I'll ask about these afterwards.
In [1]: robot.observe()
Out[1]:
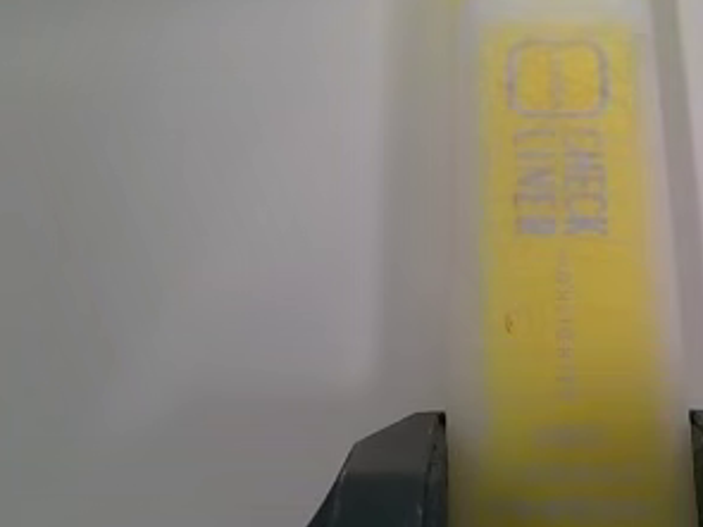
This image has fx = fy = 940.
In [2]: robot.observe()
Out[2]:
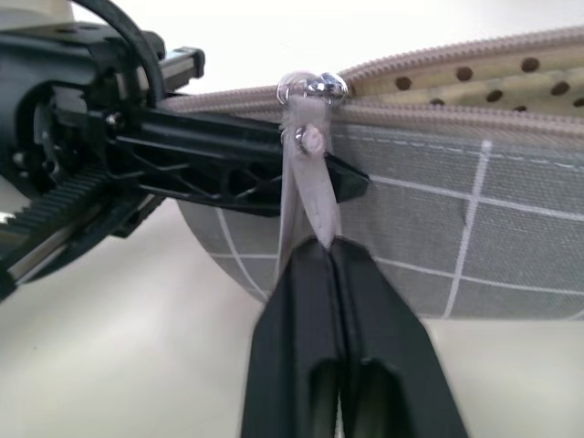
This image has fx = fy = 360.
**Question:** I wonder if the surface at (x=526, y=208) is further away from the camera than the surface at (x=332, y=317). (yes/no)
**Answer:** Yes.

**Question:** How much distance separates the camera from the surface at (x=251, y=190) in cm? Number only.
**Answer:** 10

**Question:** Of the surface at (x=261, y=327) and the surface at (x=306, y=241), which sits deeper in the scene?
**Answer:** surface at (x=306, y=241)

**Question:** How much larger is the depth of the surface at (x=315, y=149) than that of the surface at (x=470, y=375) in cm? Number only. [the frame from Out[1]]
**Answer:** 5

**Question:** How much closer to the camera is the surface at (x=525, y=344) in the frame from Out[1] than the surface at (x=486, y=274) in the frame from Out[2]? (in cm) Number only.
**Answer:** 4

